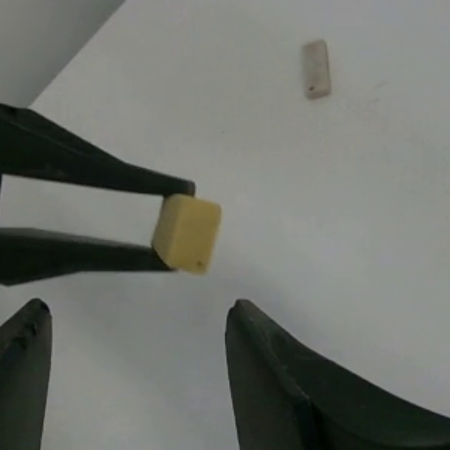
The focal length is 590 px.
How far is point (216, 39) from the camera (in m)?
0.594
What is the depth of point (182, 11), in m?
0.639
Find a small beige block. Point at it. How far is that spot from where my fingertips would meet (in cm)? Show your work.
Where the fingertips would meet: at (138, 314), depth ≈ 14.9 cm
Small beige block: at (188, 228), depth ≈ 17.5 cm
Ahead = object depth − fingertip depth = 17.5 − 14.9 = 2.6 cm
Right of the fingertips ≈ 1.4 cm
Down from the fingertips ≈ -2.1 cm
Total distance = √(ahead² + right² + down²) = √(2.6² + 1.4² + (-2.1)²) = 3.6 cm
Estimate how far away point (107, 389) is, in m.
0.492
